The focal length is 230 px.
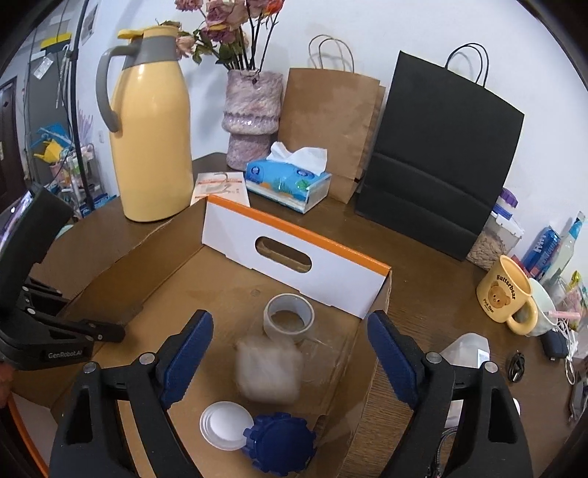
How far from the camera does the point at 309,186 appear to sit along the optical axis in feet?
1.16

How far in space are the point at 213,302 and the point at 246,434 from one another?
0.455 ft

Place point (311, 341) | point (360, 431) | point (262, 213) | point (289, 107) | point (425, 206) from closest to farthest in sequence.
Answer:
point (360, 431), point (311, 341), point (262, 213), point (425, 206), point (289, 107)

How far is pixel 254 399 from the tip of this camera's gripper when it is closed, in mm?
96

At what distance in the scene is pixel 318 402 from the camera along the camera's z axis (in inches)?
6.28

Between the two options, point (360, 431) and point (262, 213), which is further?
point (262, 213)

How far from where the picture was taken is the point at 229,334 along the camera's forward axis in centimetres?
19.9

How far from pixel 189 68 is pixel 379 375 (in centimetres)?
85.5

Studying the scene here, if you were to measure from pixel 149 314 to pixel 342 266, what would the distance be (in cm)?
20.5

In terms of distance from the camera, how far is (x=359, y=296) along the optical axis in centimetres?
22.1

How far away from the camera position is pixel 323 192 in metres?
0.42

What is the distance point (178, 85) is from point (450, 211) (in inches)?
18.74

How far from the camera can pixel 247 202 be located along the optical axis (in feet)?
1.14

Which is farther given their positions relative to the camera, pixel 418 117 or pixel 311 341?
pixel 418 117

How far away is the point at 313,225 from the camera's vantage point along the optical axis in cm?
35.9

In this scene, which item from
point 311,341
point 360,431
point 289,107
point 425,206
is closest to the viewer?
point 360,431

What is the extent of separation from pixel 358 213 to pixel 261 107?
288 millimetres

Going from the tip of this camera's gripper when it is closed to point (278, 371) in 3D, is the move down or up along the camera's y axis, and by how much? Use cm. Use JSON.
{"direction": "down", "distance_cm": 7.1}

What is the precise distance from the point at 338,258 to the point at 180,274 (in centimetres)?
17.8

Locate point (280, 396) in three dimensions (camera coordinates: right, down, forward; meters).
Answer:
(-0.008, 0.123, 0.161)

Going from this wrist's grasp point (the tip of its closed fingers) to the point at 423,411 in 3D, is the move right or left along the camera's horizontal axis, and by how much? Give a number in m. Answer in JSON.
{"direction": "right", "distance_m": 0.038}

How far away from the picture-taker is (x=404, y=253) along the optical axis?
33.9 cm

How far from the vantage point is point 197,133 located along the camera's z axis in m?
0.61

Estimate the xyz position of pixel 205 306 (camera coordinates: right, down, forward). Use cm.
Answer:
(-8.8, 5.9, 21.7)

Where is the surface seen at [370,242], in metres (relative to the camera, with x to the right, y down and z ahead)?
(0.129, -0.011, 0.347)

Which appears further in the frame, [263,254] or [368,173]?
[368,173]

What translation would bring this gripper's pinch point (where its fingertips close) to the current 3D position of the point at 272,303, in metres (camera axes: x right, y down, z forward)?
(-0.018, 0.014, 0.080)
